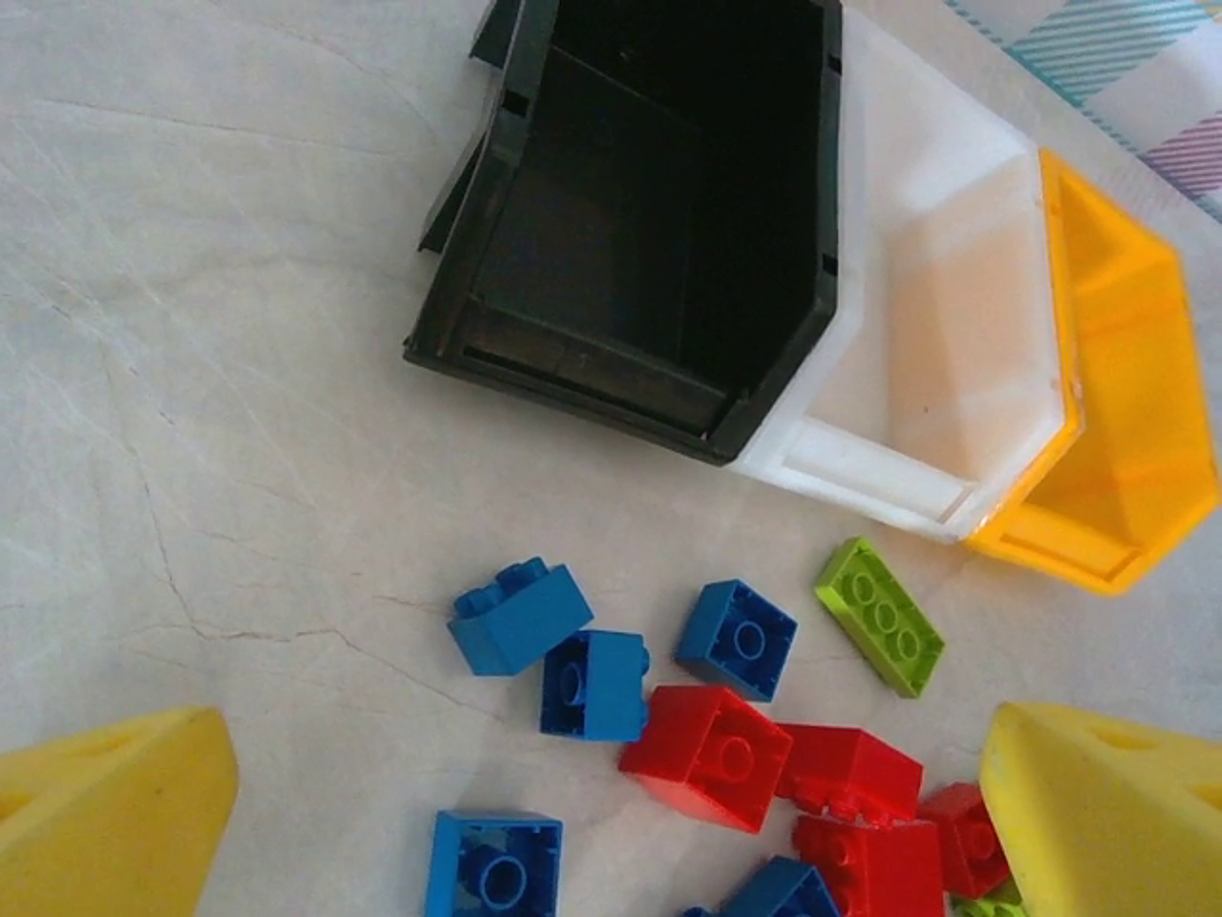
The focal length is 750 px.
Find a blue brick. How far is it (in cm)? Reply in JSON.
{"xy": [510, 619], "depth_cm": 21.2}
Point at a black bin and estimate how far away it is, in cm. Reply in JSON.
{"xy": [631, 228], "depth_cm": 30.8}
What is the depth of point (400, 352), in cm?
24.9
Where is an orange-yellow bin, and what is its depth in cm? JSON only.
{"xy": [1121, 486], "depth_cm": 37.4}
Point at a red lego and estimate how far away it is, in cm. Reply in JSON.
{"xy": [711, 755], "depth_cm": 22.4}
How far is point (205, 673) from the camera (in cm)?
20.0
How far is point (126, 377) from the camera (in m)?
0.208
